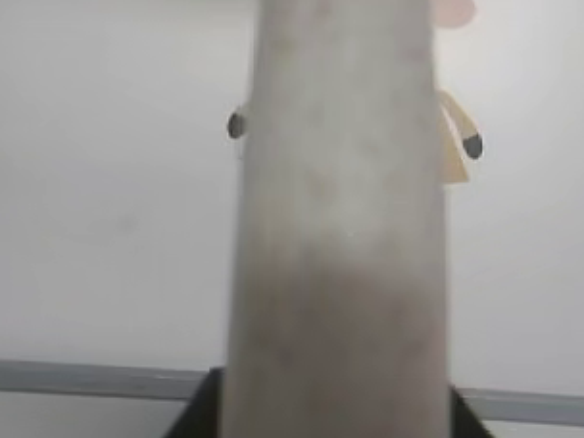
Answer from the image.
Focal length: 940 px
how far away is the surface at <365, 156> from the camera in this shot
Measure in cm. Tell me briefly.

The surface at <365, 156> sits about 8.0 cm away.

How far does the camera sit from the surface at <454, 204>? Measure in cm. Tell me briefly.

I'd say 25.1 cm.

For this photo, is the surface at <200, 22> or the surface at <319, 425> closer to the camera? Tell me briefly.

The surface at <319, 425> is closer to the camera.

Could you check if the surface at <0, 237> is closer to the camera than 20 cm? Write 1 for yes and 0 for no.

0

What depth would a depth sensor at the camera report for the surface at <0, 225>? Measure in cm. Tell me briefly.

It's 25.3 cm away.

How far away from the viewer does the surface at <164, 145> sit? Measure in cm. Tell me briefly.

Its depth is about 25.2 cm.

